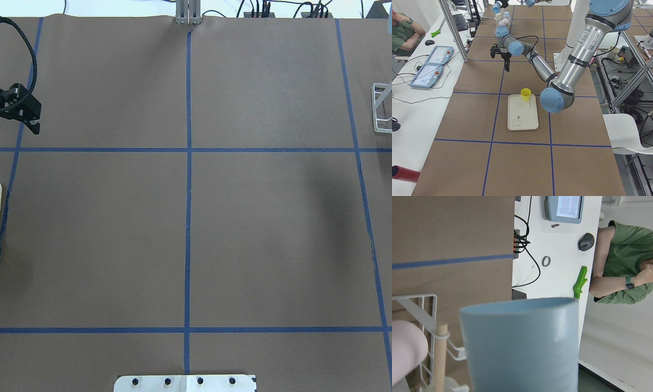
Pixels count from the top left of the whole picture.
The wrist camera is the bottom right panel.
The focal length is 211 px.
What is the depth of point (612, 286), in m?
1.140
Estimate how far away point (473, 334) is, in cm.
9.3
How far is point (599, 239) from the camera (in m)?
1.183
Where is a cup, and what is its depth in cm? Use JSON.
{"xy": [518, 349], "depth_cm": 8.6}
